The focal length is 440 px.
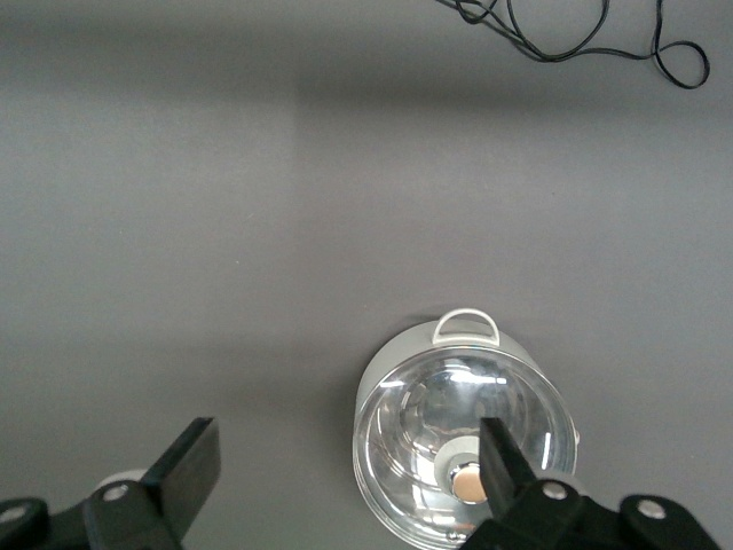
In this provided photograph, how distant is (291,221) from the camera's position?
22.92 inches

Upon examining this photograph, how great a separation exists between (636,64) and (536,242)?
0.249 metres

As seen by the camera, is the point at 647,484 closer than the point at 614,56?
No

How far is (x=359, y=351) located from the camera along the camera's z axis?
1.968 ft

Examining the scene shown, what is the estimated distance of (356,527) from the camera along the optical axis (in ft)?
2.071

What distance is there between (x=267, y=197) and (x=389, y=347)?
0.821 ft

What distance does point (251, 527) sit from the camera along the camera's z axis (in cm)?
63.6

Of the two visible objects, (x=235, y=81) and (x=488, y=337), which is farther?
(x=235, y=81)

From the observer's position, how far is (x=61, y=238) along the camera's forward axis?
0.595 meters

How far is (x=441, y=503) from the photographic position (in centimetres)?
50.2

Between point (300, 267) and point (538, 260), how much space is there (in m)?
0.313

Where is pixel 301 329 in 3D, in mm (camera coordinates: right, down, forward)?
(-92, 71, 599)

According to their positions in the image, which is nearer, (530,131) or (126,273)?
(530,131)

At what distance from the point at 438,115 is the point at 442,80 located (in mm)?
43

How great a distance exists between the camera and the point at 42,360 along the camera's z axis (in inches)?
24.26

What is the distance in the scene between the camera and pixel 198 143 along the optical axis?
575mm

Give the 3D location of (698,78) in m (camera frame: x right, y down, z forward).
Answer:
(0.408, -0.246, 0.546)

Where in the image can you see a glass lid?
[464,441]
